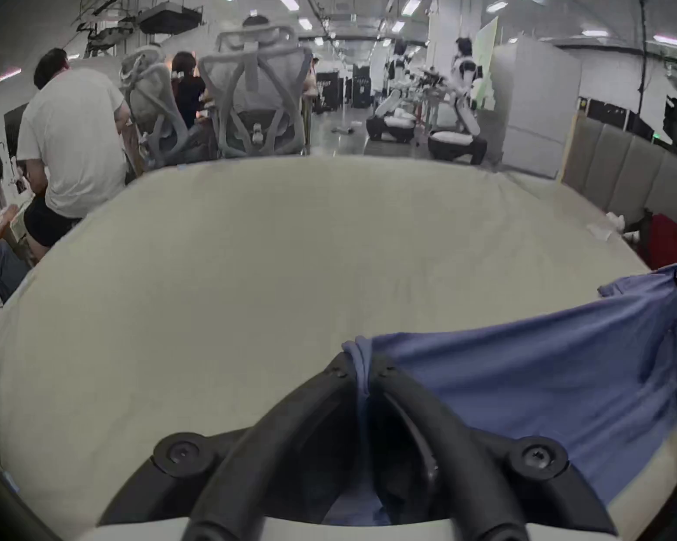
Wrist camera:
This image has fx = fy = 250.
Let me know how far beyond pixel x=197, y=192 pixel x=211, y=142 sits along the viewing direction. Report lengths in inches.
28.9
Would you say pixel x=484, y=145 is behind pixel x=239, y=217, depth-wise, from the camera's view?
yes
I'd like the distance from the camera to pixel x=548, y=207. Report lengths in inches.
22.3
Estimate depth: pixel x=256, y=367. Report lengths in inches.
9.7
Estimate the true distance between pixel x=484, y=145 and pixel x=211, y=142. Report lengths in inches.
107.5
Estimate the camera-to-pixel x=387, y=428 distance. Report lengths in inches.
3.1
